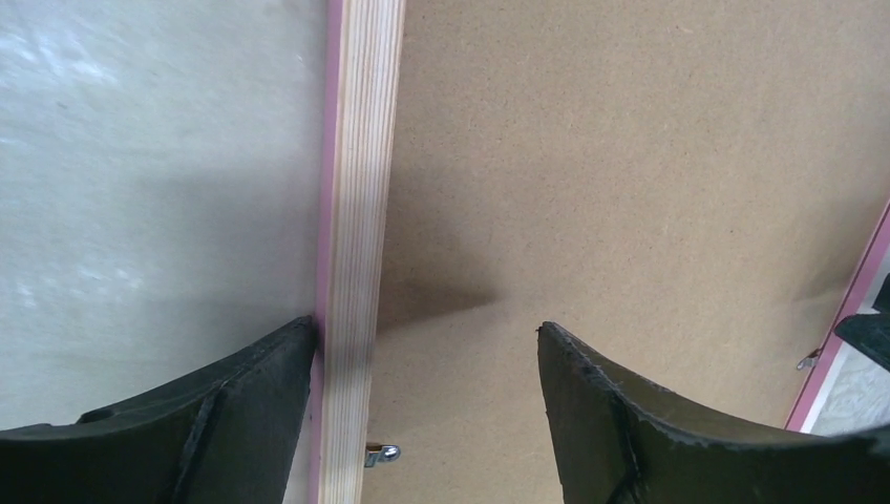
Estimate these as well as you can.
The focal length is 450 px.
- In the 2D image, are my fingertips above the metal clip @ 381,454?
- Yes.
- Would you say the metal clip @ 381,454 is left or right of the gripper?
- Left.
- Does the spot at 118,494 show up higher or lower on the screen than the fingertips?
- Lower.
